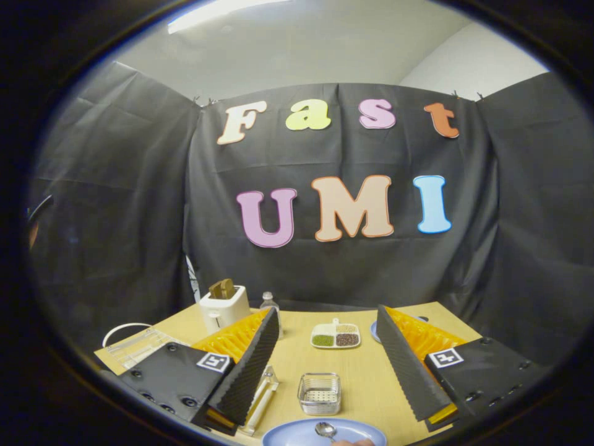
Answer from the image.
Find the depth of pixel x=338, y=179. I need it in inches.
The camera is 36.2 inches from pixel x=338, y=179.

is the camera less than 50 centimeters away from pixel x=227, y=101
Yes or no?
No.

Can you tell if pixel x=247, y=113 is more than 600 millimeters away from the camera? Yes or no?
Yes.

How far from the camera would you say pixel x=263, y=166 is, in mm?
Estimated at 1028 millimeters.

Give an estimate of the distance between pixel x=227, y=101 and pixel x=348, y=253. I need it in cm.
Around 144.5 centimeters, point to point.

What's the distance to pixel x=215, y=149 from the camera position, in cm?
The camera is 112.7 centimeters from pixel x=215, y=149.

